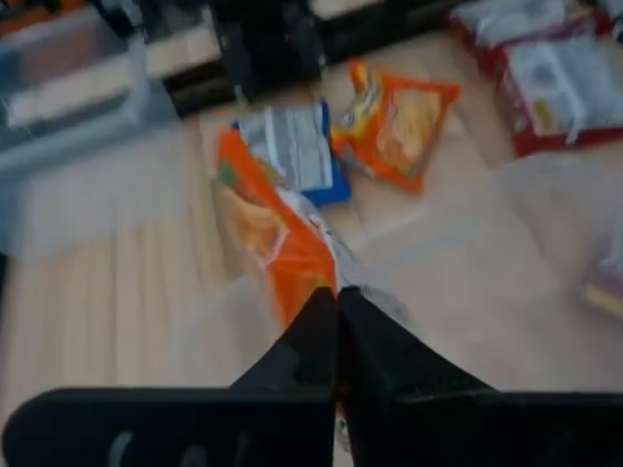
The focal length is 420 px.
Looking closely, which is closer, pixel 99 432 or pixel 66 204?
pixel 99 432

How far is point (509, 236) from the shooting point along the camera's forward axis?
37.4 cm

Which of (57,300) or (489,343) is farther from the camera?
(57,300)

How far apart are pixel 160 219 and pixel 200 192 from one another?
0.175 feet

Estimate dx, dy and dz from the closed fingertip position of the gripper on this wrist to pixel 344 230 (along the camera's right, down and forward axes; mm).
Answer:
(24, -23, 299)

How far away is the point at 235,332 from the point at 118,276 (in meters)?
0.151

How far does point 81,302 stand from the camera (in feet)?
1.393

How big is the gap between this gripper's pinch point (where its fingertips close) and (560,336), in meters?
0.288

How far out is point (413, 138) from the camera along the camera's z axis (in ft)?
1.362

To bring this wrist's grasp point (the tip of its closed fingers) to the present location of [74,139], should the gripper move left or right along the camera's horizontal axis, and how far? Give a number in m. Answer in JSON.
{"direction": "left", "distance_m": 0.200}

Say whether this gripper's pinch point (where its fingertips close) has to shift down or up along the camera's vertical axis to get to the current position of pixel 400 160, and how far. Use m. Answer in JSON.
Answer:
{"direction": "up", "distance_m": 0.091}

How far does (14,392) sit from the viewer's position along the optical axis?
38.5cm

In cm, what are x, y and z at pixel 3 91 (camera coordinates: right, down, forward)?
(-35.8, -16.5, 47.7)

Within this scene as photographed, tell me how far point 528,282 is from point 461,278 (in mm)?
53

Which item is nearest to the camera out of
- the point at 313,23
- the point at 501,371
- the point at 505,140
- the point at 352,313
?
the point at 352,313

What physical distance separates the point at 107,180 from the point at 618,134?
0.486 m

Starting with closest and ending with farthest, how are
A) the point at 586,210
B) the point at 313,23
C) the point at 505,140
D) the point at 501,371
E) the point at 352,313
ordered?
the point at 352,313
the point at 501,371
the point at 586,210
the point at 505,140
the point at 313,23

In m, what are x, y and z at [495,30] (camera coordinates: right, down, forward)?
(0.204, -0.226, 0.471)

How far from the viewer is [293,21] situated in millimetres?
487

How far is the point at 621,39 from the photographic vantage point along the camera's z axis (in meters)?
0.479

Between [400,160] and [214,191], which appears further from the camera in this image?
[214,191]

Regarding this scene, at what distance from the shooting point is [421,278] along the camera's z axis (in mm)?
369

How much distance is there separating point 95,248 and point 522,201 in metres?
0.442

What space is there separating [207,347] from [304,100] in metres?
0.314

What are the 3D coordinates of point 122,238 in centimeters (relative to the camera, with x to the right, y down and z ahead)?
(-20.9, 0.5, 45.9)

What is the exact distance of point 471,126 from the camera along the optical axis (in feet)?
1.468

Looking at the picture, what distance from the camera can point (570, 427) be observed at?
35 millimetres
